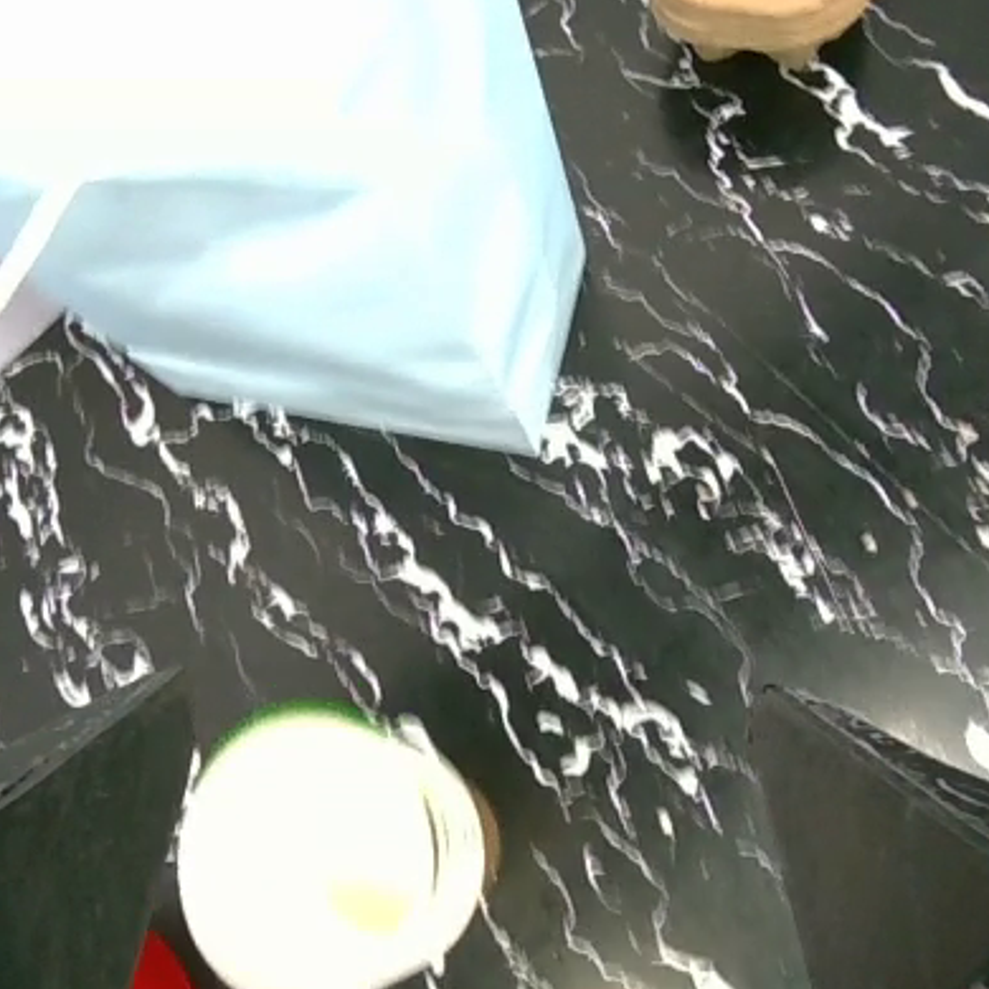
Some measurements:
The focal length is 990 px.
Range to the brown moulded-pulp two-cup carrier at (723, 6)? about 44.6 cm
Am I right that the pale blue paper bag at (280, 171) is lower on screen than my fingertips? no
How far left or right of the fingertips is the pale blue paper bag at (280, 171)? left 5.3 cm
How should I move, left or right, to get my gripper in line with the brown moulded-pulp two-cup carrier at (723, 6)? right
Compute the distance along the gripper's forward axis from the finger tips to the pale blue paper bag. about 17.0 cm
